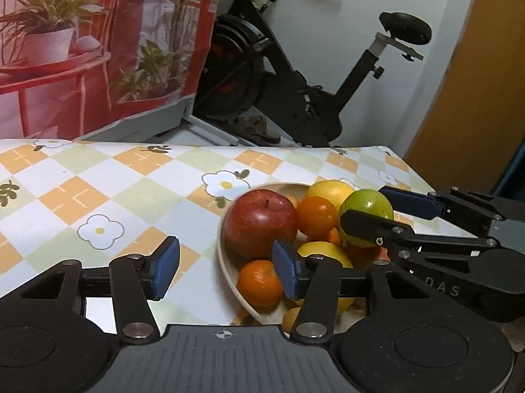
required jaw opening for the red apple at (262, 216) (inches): 2.3
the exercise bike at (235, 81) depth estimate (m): 1.270
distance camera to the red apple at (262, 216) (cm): 22.0
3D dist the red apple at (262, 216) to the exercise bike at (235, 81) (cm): 114.2
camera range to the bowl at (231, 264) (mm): 227
